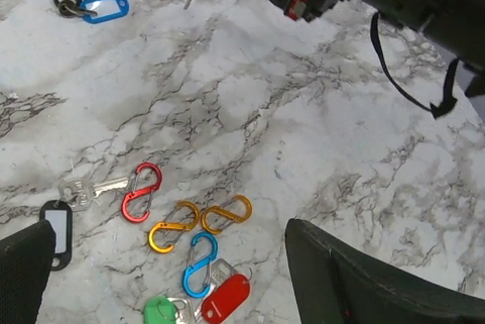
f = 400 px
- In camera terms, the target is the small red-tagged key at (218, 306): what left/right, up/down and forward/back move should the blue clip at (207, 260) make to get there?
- 0.8 cm right, then 3.3 cm down, then 0.8 cm back
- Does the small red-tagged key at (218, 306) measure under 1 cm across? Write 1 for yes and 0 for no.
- 0
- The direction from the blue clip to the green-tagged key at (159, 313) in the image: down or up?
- Down
